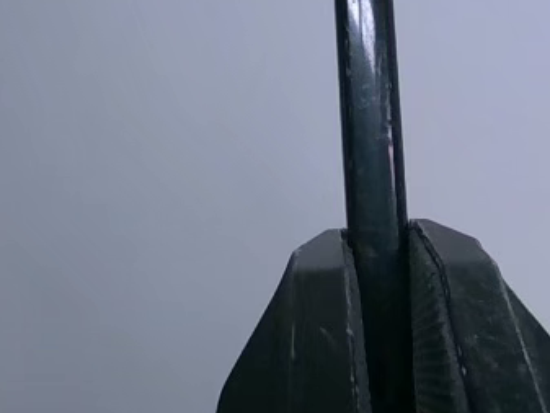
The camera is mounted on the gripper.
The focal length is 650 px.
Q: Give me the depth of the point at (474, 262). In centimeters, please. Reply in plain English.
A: That's 7.9 centimetres.
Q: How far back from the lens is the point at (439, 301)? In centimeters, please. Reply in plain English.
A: It's roughly 7.3 centimetres from the lens.
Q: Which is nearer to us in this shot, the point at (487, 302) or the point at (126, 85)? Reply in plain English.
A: The point at (487, 302) is the nearer one.
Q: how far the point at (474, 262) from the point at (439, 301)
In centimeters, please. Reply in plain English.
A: Approximately 0.9 centimetres.
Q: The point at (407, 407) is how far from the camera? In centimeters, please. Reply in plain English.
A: The point at (407, 407) sits about 8.8 centimetres away.
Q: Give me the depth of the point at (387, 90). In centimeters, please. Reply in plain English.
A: Roughly 9.5 centimetres.
